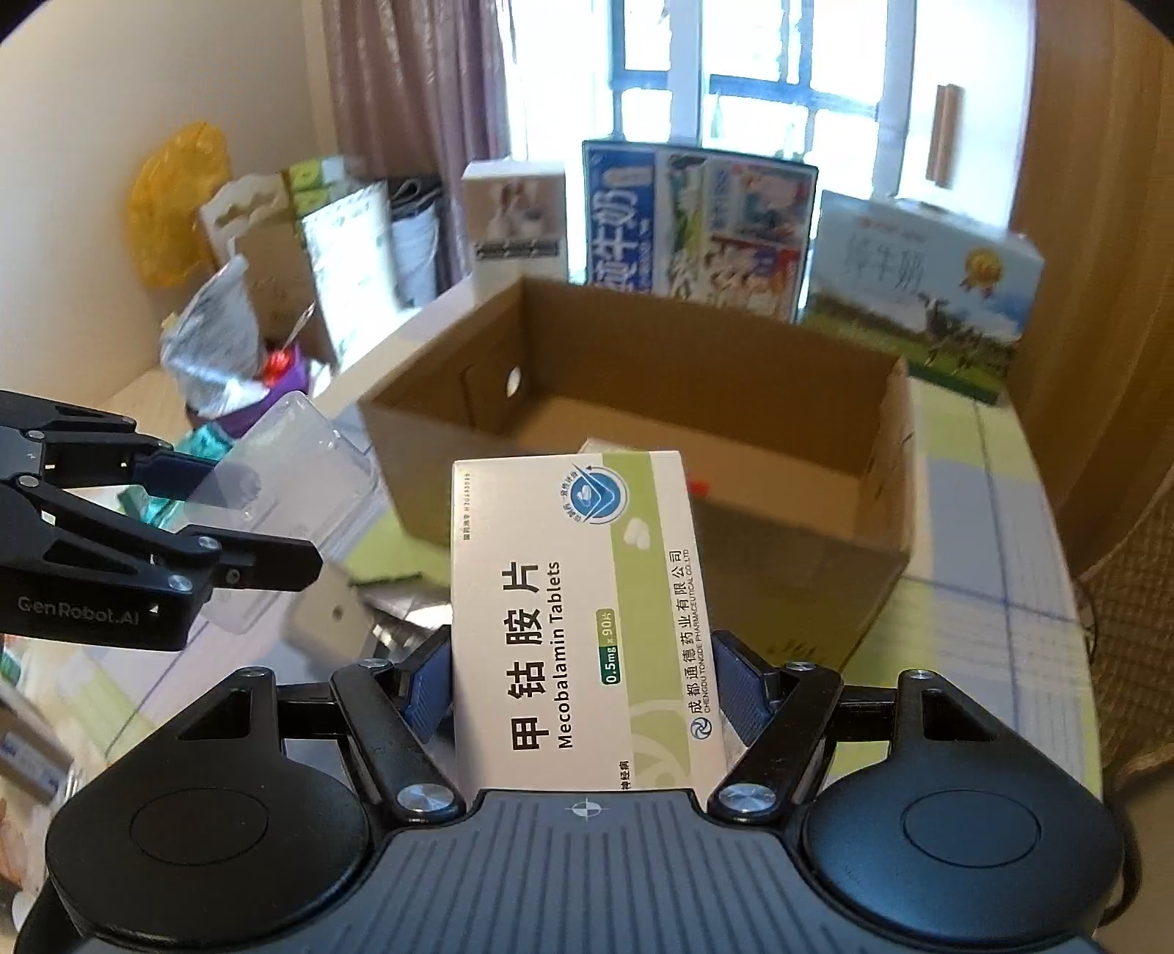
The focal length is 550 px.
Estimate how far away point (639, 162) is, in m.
0.54
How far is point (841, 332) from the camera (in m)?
0.59
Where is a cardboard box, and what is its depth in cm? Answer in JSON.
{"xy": [923, 282], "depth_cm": 49.2}
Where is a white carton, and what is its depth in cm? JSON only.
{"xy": [585, 684], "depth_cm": 12.0}
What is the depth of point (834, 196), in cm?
48.7
